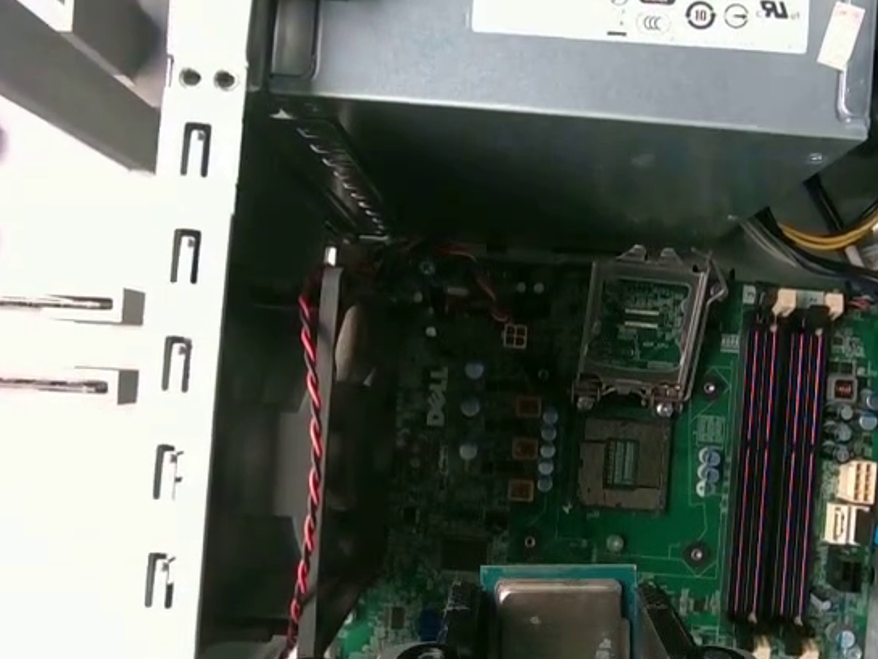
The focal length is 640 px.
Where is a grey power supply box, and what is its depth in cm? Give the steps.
Position in the image: (646, 105)
Edges: (314, 109), (869, 109)
Apparent span = 869 - 314 = 555 px
Real span ≈ 13.0 cm
Distance = focal length × real span / apparent span = 640 × 13.0 / 555 = 15.0 cm
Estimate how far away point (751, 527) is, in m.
0.28
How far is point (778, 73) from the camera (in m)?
0.15
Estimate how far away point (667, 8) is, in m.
0.15
